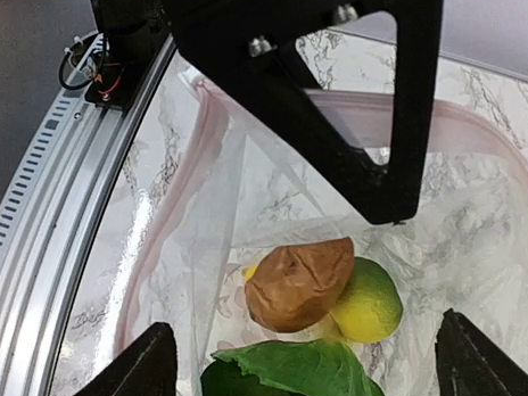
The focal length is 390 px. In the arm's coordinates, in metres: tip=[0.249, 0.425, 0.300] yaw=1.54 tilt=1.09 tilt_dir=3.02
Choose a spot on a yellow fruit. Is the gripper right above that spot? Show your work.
Yellow fruit: pixel (368, 312)
Spot straight below the gripper: (246, 379)
Error right in the picture ~ 0.084 m
Error up in the picture ~ 0.048 m
Picture right, in the arm's axes = (cos(yaw), sin(yaw)) = (cos(1.54), sin(1.54)) = (0.031, 1.000)
Picture up, in the arm's axes = (-sin(yaw), cos(yaw)) = (-1.000, 0.031)
Move = error right * picture right + error up * picture up = 0.084 * (0.031, 1.000) + 0.048 * (-1.000, 0.031) = (-0.045, 0.085) m
Target = tip + move = (0.249, 0.425) + (-0.045, 0.085) = (0.204, 0.510) m
Length of the move = sqrt((-0.045)**2 + 0.085**2) = 0.096 m
Lined up (within 0.02 m)? 0.096 >= 0.02, so no
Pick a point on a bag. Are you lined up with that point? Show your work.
Bag: pixel (481, 253)
Spot straight below the gripper: (246, 379)
Error right in the picture ~ 0.278 m
Error up in the picture ~ 0.137 m
Picture right, in the arm's axes = (cos(yaw), sin(yaw)) = (cos(1.54), sin(1.54)) = (0.031, 1.000)
Picture up, in the arm's axes = (-sin(yaw), cos(yaw)) = (-1.000, 0.031)
Move = error right * picture right + error up * picture up = 0.278 * (0.031, 1.000) + 0.137 * (-1.000, 0.031) = (-0.128, 0.282) m
Target = tip + move = (0.249, 0.425) + (-0.128, 0.282) = (0.121, 0.707) m
Length of the move = sqrt((-0.128)**2 + 0.282**2) = 0.310 m
Lined up (within 0.02 m)? 0.310 >= 0.02, so no
